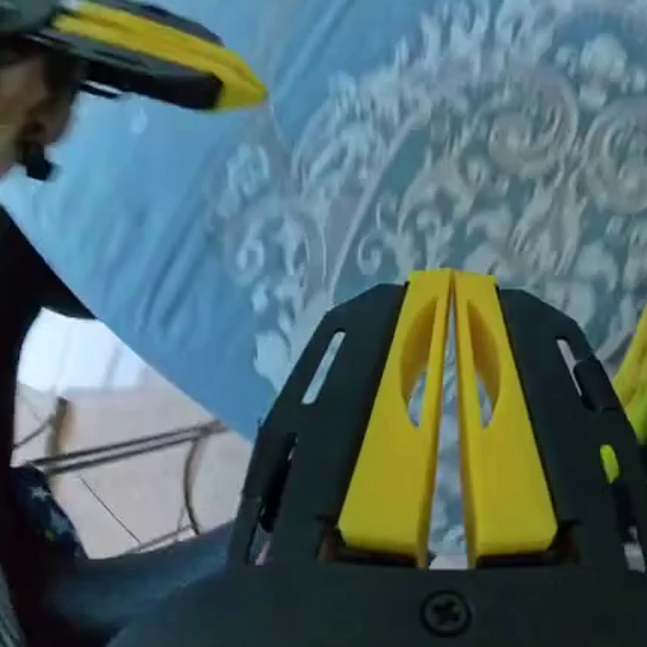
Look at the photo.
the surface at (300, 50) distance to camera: 15.8 inches
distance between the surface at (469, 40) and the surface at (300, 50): 7.1 inches
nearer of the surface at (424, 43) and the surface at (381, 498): the surface at (381, 498)
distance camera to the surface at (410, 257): 12.5 inches
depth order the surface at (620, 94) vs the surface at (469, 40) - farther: the surface at (469, 40)
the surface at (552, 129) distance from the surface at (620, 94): 2.8 inches
